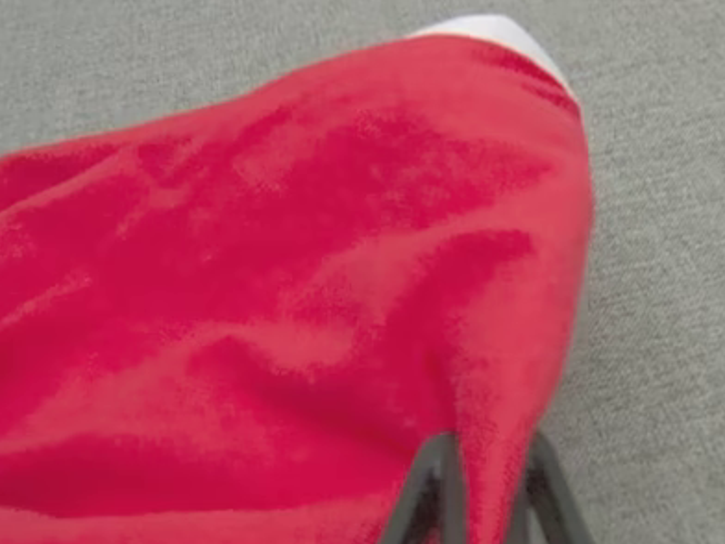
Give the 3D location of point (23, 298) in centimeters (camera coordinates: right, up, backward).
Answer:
(-5.5, -0.5, -15.5)

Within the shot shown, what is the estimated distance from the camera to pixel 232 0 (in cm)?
30.0

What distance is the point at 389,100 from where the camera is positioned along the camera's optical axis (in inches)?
5.24

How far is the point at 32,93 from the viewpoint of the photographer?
273 mm

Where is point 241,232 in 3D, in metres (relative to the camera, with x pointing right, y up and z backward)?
(-0.019, 0.006, -0.146)

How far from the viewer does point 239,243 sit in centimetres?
14.6

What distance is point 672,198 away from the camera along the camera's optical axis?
192mm

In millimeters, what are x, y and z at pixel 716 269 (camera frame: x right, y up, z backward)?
(70, 1, -175)

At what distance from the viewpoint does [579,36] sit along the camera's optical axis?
0.807 ft

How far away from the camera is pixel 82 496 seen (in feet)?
0.443

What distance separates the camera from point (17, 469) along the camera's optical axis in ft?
0.443

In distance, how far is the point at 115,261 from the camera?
152 mm
